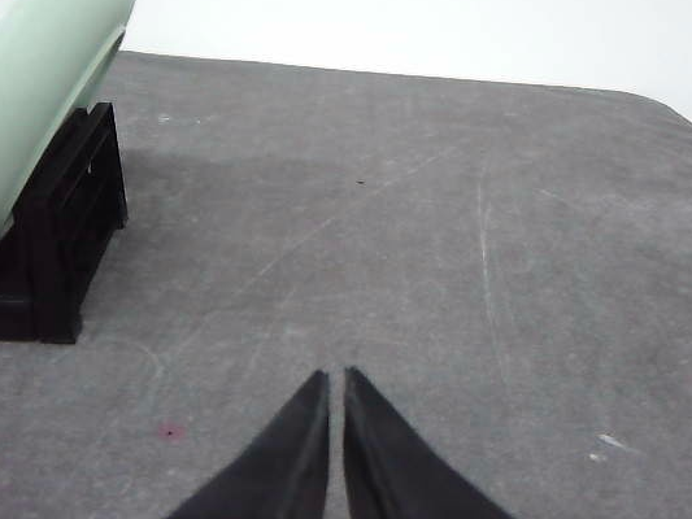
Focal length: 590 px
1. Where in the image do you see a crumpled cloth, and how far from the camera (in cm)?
I can't find the crumpled cloth in this picture.
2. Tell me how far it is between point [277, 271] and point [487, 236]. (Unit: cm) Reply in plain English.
About 15.0 centimeters.
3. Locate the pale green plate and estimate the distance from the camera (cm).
[13, 107], 20.2 centimeters
